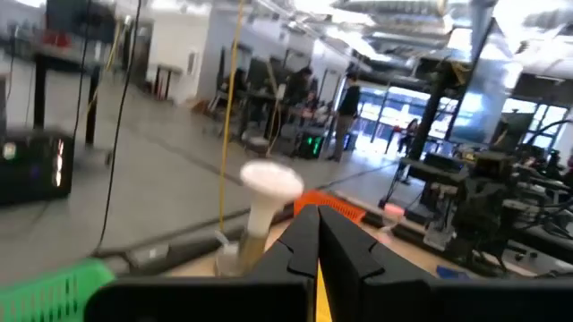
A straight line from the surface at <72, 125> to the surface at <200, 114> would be 234 cm long.
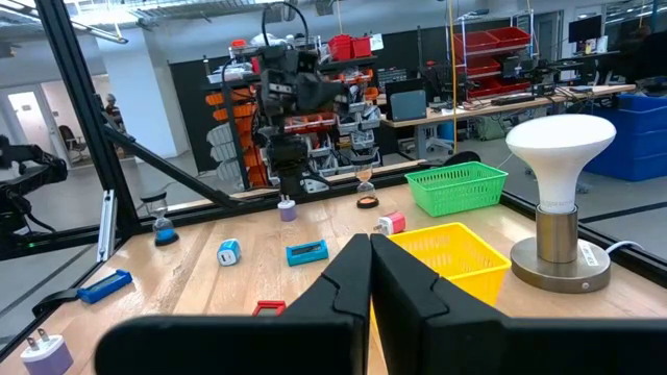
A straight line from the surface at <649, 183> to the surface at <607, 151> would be 36 cm long.
